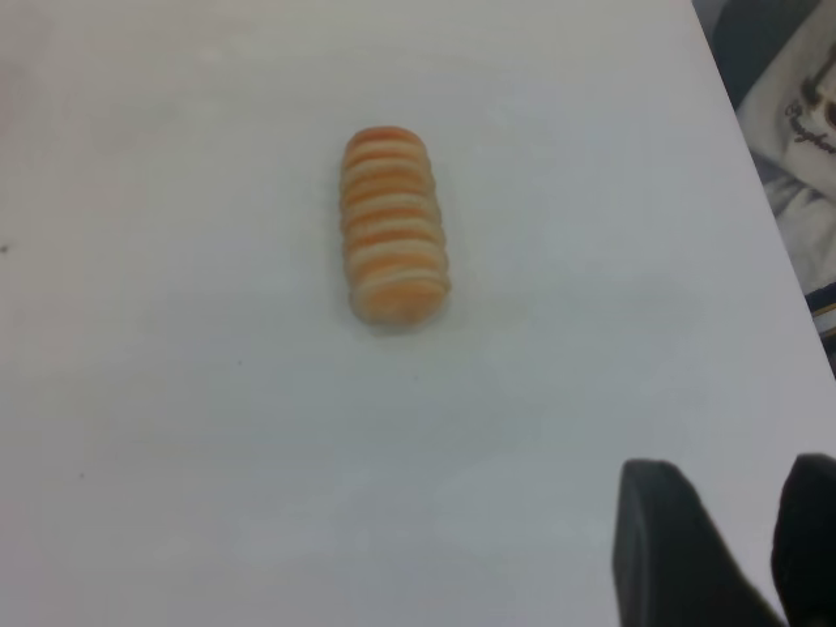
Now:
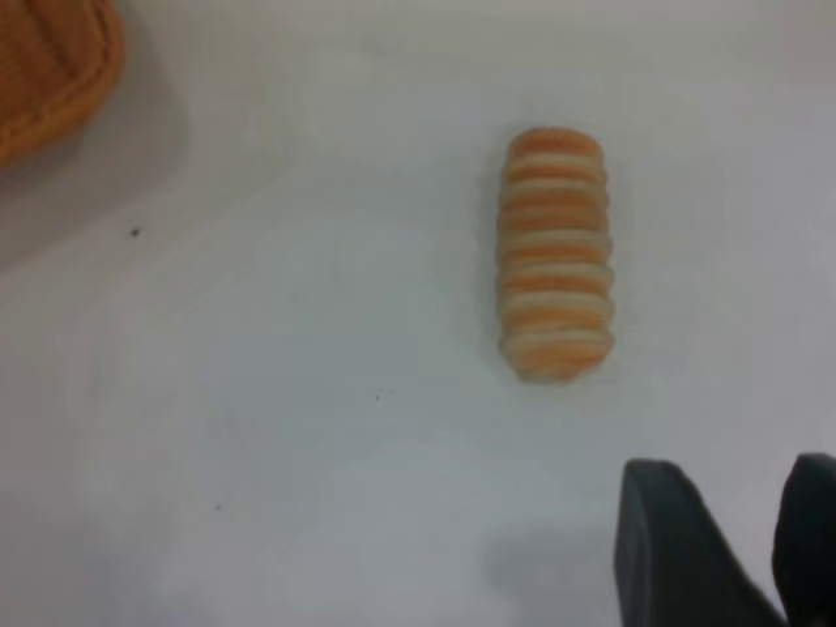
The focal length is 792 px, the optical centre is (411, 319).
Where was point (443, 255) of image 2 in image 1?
[296, 242]
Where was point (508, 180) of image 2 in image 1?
[345, 169]
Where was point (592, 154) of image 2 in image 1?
[415, 143]
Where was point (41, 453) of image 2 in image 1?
out of view
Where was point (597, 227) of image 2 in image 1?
[425, 194]
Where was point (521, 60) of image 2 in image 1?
[354, 95]
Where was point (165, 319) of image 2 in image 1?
[27, 314]
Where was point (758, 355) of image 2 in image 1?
[579, 297]
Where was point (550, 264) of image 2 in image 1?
[386, 221]
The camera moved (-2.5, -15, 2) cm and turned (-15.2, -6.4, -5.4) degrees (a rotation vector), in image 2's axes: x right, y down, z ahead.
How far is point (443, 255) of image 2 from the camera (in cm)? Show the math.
Same point in image 1: (296, 242)
Lens distortion: small
With the camera's turn undone = (296, 242) rotated by (15.2, 6.4, 5.4) degrees = (400, 14)
Disparity in y = 14 - 255 = -241 px
Pixels from centre = 14 - 319 = -305 px
Depth = (focal length × move down - pixels from centre × move ahead) / disparity = (792 × (-15) - (-305) × 2) / (-241) = (-11880 - (-610)) / (-241) = -11270 / (-241) = 46.8 cm
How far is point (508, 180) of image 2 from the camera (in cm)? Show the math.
Same point in image 1: (345, 169)
Lens distortion: small
With the camera's turn undone = (345, 169) rotated by (15.2, 6.4, 5.4) degrees = (458, -67)
Disparity in y = -67 - 180 = -247 px
Pixels from centre = -67 - 319 = -386 px
Depth = (focal length × move down - pixels from centre × move ahead) / disparity = (792 × (-15) - (-386) × 2) / (-247) = (-11880 - (-772)) / (-247) = -11108 / (-247) = 45.0 cm
